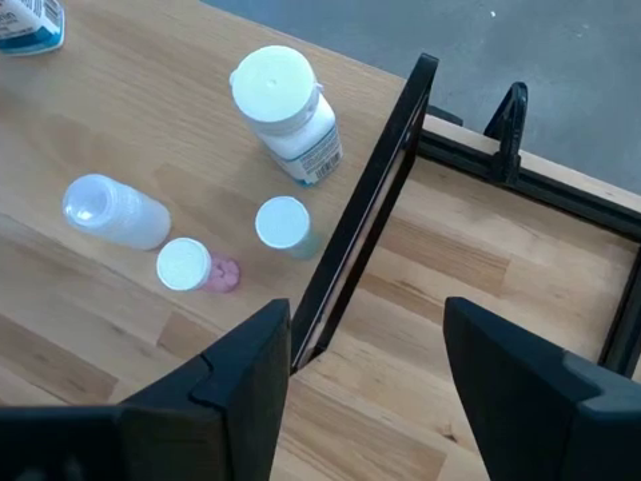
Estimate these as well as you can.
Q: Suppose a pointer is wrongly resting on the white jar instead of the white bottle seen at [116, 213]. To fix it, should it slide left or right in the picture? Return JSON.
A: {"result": "left"}
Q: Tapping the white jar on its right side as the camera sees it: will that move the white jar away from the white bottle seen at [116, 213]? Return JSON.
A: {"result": "no"}
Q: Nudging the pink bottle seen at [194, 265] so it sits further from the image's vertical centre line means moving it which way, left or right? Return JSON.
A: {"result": "left"}
